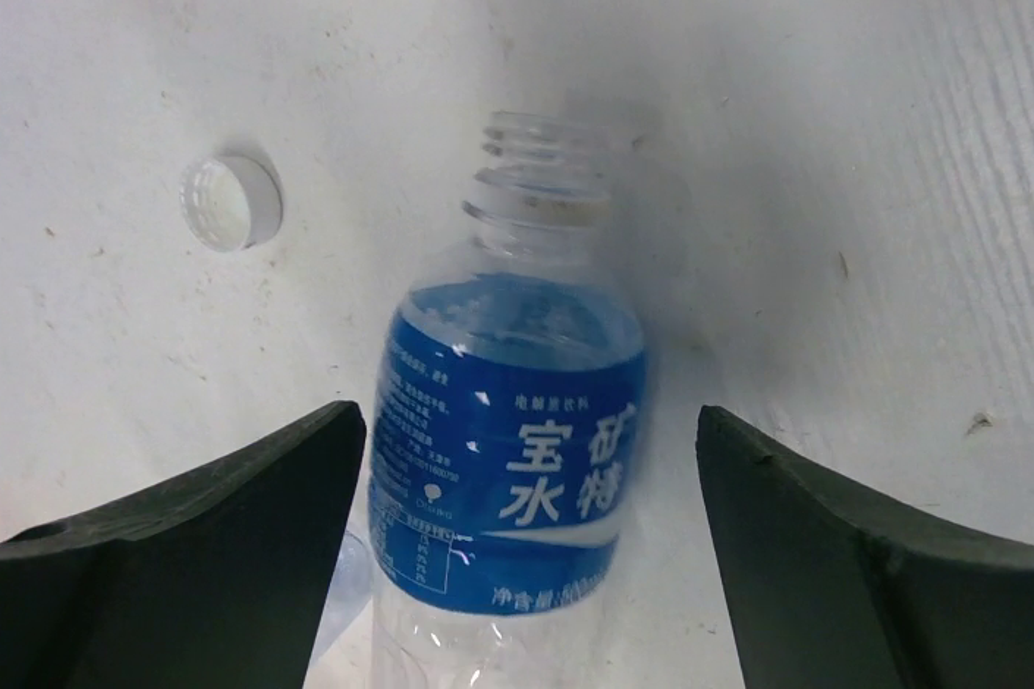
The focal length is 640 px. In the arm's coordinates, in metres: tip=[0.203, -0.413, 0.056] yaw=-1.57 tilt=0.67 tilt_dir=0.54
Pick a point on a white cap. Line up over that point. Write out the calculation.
White cap: pixel (231, 197)
Going straight down, the gripper lands at: (527, 416)
Error right in the picture ~ -0.119 m
Error up in the picture ~ 0.044 m
Picture right, in the arm's axes = (cos(yaw), sin(yaw)) = (cos(-1.57), sin(-1.57)) = (0.001, -1.000)
Picture up, in the arm's axes = (-sin(yaw), cos(yaw)) = (1.000, 0.001)
Move = error right * picture right + error up * picture up = -0.119 * (0.001, -1.000) + 0.044 * (1.000, 0.001) = (0.044, 0.119) m
New position = tip + move = (0.203, -0.413) + (0.044, 0.119) = (0.247, -0.294) m
Length of the move = sqrt(0.044**2 + 0.119**2) = 0.127 m
Lined up to begin with (within 0.02 m)? 0.127 >= 0.02, so no
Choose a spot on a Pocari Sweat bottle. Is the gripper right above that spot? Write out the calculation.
Pocari Sweat bottle: pixel (512, 365)
Going straight down, the gripper lands at: (527, 416)
Error right in the picture ~ 0.005 m (measured in the arm's xy plane; from this camera angle, the point appears left of the landing spot)
Error up in the picture ~ 0.020 m
Picture right, in the arm's axes = (cos(yaw), sin(yaw)) = (cos(-1.57), sin(-1.57)) = (0.001, -1.000)
Picture up, in the arm's axes = (-sin(yaw), cos(yaw)) = (1.000, 0.001)
Move = error right * picture right + error up * picture up = 0.005 * (0.001, -1.000) + 0.020 * (1.000, 0.001) = (0.020, -0.005) m
New position = tip + move = (0.203, -0.413) + (0.020, -0.005) = (0.223, -0.418) m
Length of the move = sqrt(0.020**2 + (-0.005)**2) = 0.021 m
Lined up (within 0.02 m)? 0.021 >= 0.02, so no
